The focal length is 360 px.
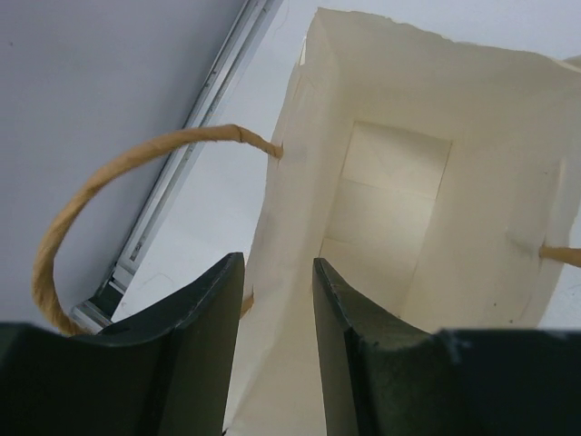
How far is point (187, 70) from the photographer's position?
43.2cm

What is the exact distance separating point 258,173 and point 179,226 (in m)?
0.129

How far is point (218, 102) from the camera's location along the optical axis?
456 millimetres

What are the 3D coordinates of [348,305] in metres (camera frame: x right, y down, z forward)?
(0.015, 0.021, 0.091)

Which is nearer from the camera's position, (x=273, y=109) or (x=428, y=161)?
(x=428, y=161)

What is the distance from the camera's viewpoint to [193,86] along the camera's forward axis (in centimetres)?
45.9

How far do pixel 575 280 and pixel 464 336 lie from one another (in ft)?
1.455

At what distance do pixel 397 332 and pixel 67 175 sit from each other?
394 millimetres

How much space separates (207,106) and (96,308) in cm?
34.2

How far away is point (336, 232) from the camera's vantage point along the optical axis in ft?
1.394

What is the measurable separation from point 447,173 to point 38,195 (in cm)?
42.0

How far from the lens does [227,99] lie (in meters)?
0.450

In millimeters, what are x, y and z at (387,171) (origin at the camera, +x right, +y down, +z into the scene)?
(112, -58, 405)

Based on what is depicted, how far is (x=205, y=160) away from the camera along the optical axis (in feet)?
1.494

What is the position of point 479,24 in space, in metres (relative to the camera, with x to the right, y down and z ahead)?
(0.201, -0.208, 0.371)

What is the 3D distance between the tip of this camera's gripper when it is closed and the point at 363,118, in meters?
0.291

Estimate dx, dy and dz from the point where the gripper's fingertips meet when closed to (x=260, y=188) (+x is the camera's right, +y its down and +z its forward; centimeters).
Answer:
(-2.9, -5.8, 29.2)

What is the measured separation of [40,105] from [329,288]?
31.6 centimetres

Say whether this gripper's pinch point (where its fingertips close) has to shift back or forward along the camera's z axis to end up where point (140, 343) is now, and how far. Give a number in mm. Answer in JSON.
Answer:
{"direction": "back", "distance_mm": 95}

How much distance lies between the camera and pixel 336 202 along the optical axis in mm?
422

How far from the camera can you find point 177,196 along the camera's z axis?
47.3 cm

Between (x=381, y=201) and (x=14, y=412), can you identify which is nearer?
(x=14, y=412)

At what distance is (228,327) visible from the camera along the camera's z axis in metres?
0.119

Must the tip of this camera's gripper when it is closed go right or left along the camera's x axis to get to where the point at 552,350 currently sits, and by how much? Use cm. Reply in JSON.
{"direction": "right", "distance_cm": 2.9}

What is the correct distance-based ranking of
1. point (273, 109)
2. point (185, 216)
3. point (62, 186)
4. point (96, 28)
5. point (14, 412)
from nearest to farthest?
point (14, 412) < point (96, 28) < point (62, 186) < point (273, 109) < point (185, 216)

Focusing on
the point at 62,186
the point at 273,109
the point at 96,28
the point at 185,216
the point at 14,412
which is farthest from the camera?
the point at 185,216

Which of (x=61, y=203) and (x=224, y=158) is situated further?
(x=224, y=158)
